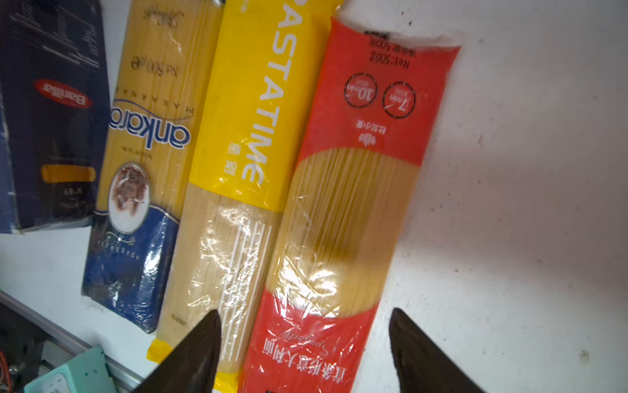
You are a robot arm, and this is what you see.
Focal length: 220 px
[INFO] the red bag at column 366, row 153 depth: 0.150 m
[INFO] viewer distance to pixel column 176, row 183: 0.182 m
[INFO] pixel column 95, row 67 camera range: 0.201 m
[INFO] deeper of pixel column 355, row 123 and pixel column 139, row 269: pixel column 139, row 269
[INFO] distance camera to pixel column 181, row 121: 0.181 m
